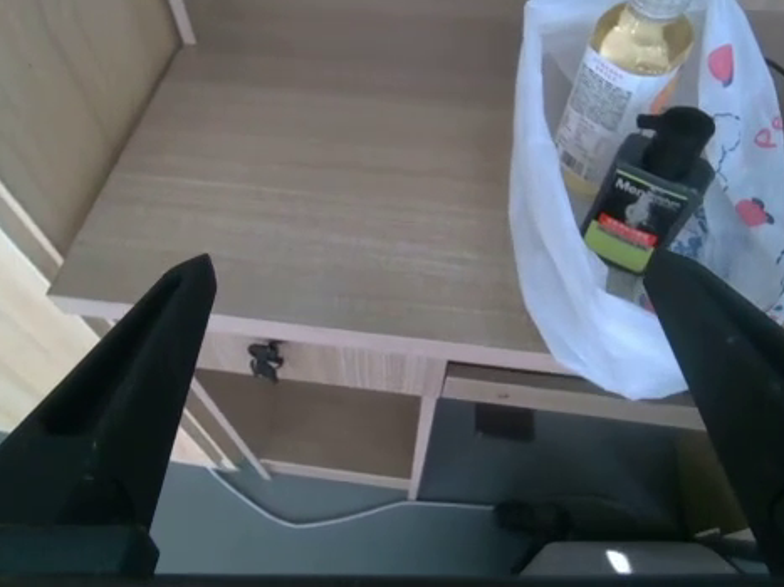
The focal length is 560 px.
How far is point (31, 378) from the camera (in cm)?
70.3
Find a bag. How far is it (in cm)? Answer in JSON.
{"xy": [601, 334], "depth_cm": 32.1}
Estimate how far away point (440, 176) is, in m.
0.486
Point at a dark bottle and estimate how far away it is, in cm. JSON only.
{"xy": [657, 181], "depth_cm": 36.1}
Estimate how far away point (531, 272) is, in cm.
38.0
